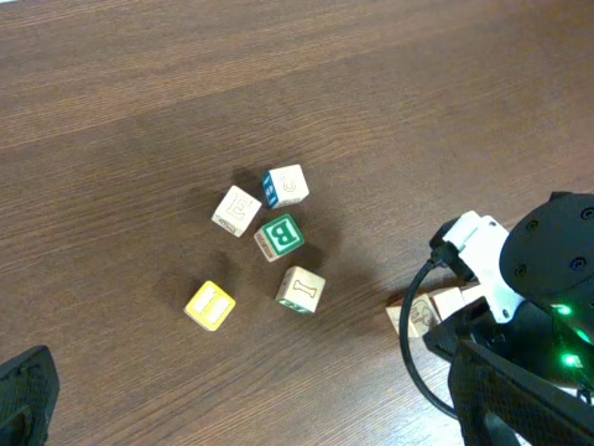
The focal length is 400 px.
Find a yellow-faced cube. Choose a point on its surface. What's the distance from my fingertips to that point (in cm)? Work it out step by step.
Where the fingertips would meet: pixel (251, 366), depth ≈ 9.5 cm
Yellow-faced cube: pixel (209, 307), depth ≈ 32.1 cm
Forward = object depth − fingertip depth = 32.1 − 9.5 = 22.6 cm
Right of the fingertips ≈ -3.6 cm
Down from the fingertips ≈ 3.3 cm
Total distance = √(forward² + right² + down²) = √(22.6² + (-3.6)² + 3.3²) = 23.1 cm
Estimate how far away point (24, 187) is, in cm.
34.2
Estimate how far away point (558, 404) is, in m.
0.064
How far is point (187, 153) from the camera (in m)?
0.383
